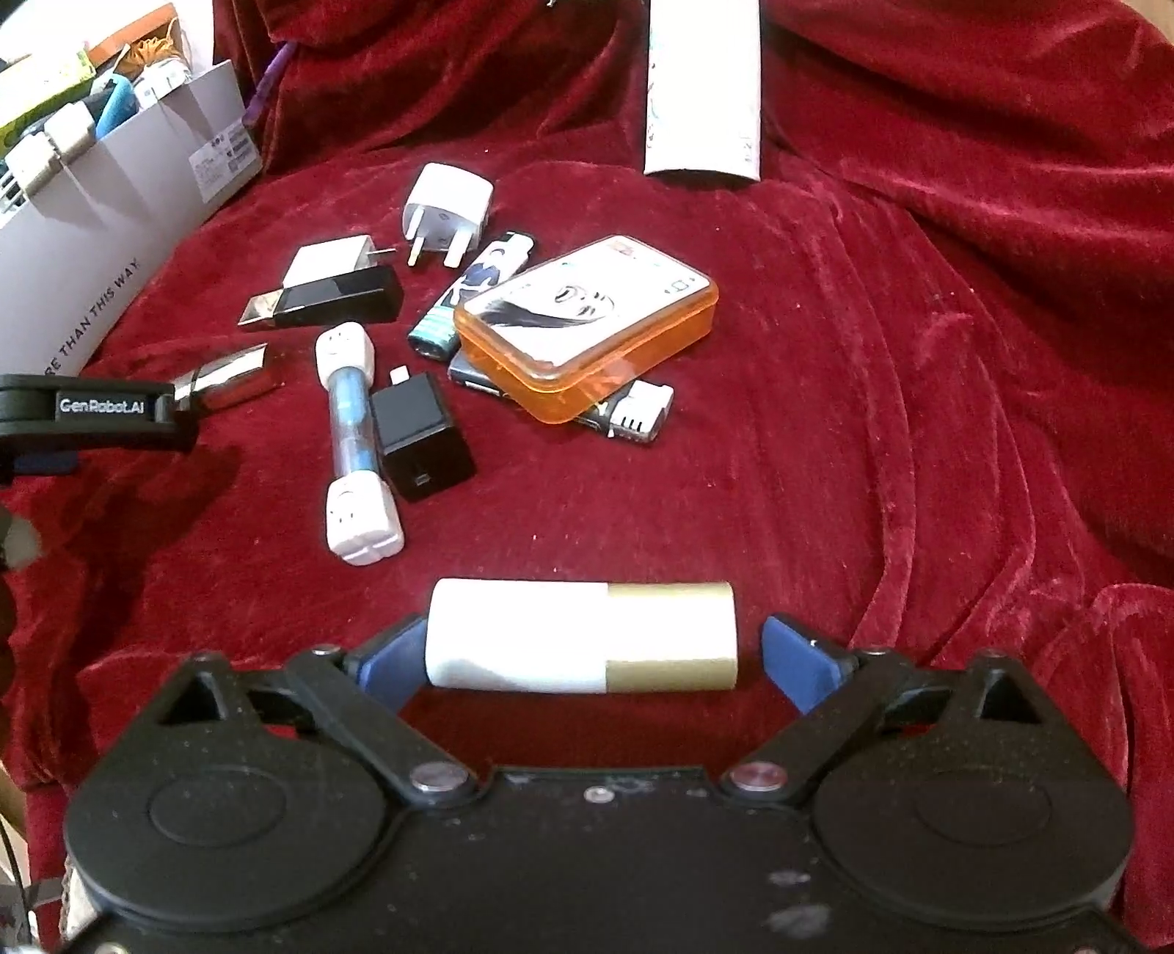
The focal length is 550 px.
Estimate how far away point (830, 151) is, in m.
0.245
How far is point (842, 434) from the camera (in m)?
0.172
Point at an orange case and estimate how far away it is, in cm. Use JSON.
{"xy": [587, 323], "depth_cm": 16.8}
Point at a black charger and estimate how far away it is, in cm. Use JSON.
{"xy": [422, 444], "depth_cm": 15.8}
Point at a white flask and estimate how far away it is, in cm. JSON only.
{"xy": [700, 88], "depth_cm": 22.7}
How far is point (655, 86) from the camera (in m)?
0.237
